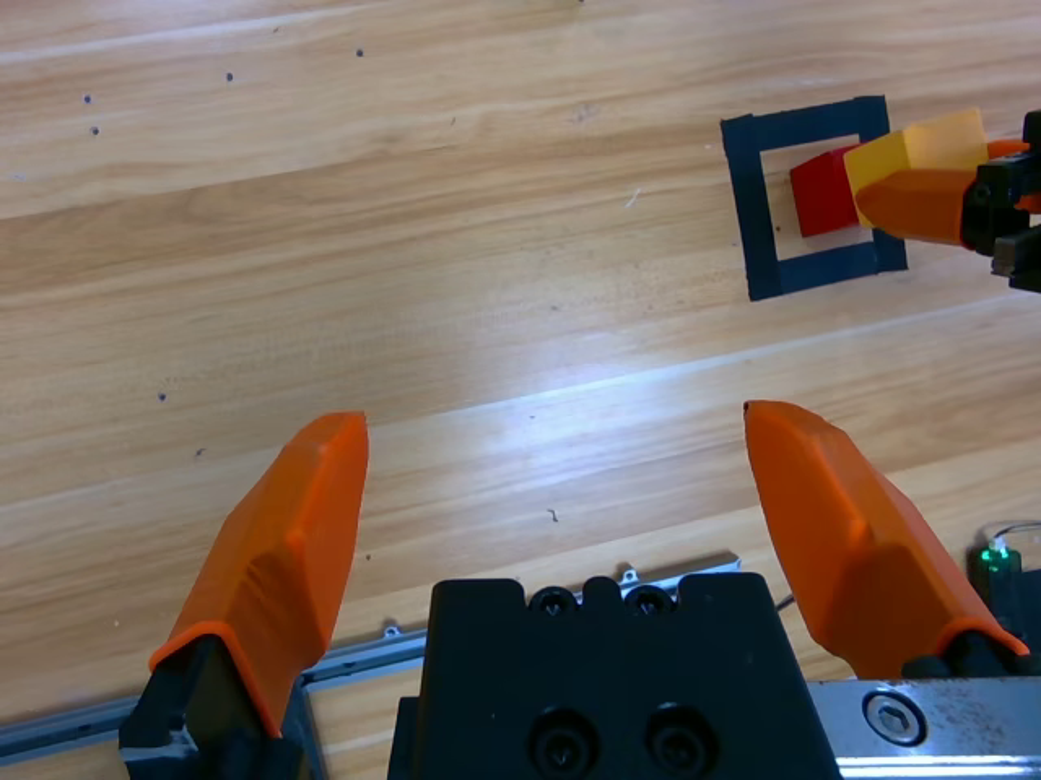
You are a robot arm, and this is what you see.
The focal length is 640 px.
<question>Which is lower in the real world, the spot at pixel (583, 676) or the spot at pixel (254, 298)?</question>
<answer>It's the spot at pixel (254, 298).</answer>
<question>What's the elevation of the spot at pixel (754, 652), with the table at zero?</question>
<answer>It's 283 mm up.</answer>
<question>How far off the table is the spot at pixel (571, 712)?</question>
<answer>It's 286 mm up.</answer>
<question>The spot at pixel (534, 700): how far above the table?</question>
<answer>Its height is 285 mm.</answer>
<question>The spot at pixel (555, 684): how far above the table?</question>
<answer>It's 284 mm up.</answer>
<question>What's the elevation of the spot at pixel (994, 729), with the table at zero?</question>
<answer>It's 290 mm up.</answer>
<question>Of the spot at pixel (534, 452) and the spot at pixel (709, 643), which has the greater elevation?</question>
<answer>The spot at pixel (709, 643) is higher.</answer>
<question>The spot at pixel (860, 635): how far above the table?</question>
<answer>Its height is 260 mm.</answer>
